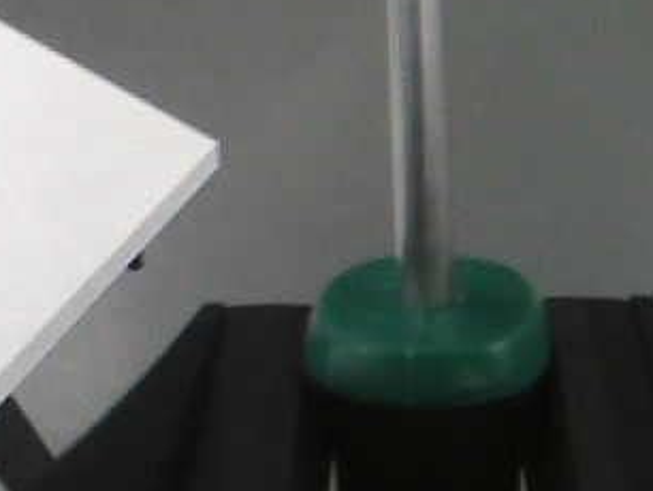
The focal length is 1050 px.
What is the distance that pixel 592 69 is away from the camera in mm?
1637

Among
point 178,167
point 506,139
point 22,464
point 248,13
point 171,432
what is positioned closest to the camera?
point 171,432

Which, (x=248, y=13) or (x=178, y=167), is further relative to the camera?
(x=248, y=13)

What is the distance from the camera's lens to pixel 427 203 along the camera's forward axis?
4.12 inches

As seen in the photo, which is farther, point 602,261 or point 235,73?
point 235,73

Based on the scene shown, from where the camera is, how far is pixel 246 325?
0.113 m

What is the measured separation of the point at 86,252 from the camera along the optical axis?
0.538 meters

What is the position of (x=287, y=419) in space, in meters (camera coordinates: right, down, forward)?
(-0.003, 0.015, 0.094)

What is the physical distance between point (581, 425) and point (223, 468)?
0.029 meters

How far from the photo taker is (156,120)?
58.8cm

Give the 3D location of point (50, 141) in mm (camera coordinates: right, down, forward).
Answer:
(-146, -56, 574)

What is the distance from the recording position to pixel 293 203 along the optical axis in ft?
4.865

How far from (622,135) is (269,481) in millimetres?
1559

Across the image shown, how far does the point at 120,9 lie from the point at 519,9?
2.105 feet

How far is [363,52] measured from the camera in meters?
1.636

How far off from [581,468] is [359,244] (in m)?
1.370

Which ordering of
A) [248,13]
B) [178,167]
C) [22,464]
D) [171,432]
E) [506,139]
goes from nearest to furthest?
[171,432] < [178,167] < [22,464] < [506,139] < [248,13]

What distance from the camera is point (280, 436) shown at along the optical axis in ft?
0.302

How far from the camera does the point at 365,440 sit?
0.331 ft

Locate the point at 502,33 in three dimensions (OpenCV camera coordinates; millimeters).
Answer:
(284, -342, 1669)

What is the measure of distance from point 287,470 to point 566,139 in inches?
60.15

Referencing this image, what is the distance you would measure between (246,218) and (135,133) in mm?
887

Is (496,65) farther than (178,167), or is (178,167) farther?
(496,65)
